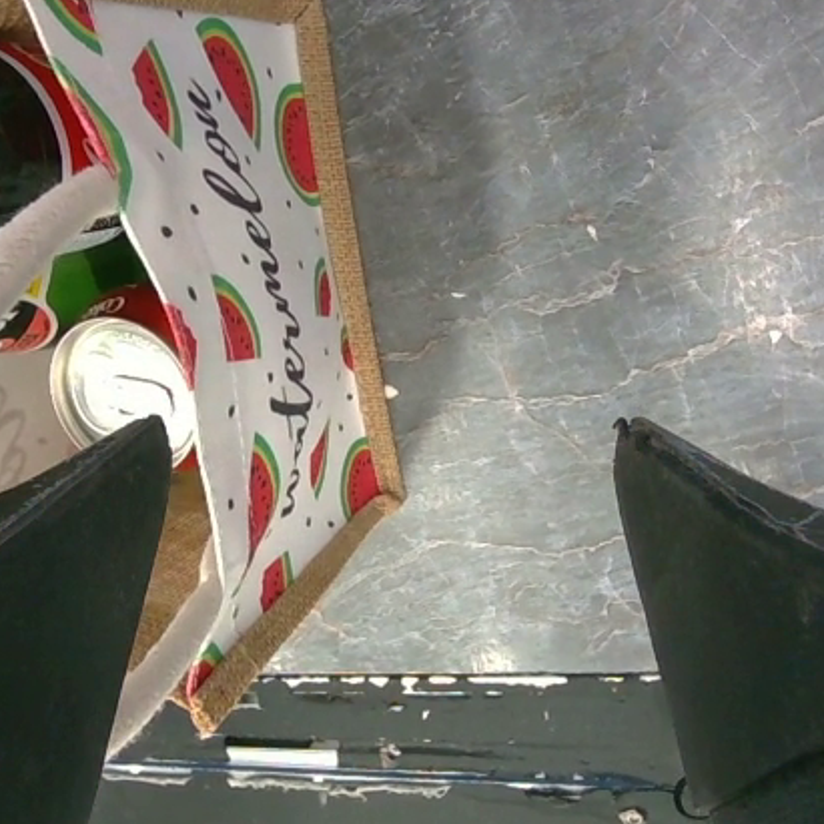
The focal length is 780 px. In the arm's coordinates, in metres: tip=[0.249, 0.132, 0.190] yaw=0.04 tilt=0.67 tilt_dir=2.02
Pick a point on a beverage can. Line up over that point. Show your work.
Beverage can: pixel (115, 373)
Where the gripper would land: (528, 280)
Offset right in the image: about -0.111 m
Offset up in the image: about -0.015 m
Image right, in the arm's axes = (cos(yaw), sin(yaw)) = (cos(0.04), sin(0.04)) = (0.999, 0.040)
Image up, in the arm's axes = (-sin(yaw), cos(yaw)) = (-0.040, 0.999)
Move = offset right * image right + offset up * image up = -0.111 * (0.999, 0.040) + (-0.015) * (-0.040, 0.999) = (-0.110, -0.019) m
New position = tip + move = (0.249, 0.132) + (-0.110, -0.019) = (0.139, 0.113) m
Length of the move = sqrt((-0.110)^2 + (-0.019)^2) = 0.112 m
Lined up before the move (within 0.02 m)? 0.112 >= 0.02, so no
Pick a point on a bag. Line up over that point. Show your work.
Bag: pixel (195, 73)
Where the gripper would land: (528, 280)
Offset right in the image: about -0.092 m
Offset up in the image: about 0.075 m
Image right, in the arm's axes = (cos(yaw), sin(yaw)) = (cos(0.04), sin(0.04)) = (0.999, 0.040)
Image up, in the arm's axes = (-sin(yaw), cos(yaw)) = (-0.040, 0.999)
Move = offset right * image right + offset up * image up = -0.092 * (0.999, 0.040) + 0.075 * (-0.040, 0.999) = (-0.095, 0.071) m
New position = tip + move = (0.249, 0.132) + (-0.095, 0.071) = (0.154, 0.203) m
Length of the move = sqrt((-0.095)^2 + 0.071^2) = 0.119 m
Lined up before the move (within 0.02 m)? 0.119 >= 0.02, so no
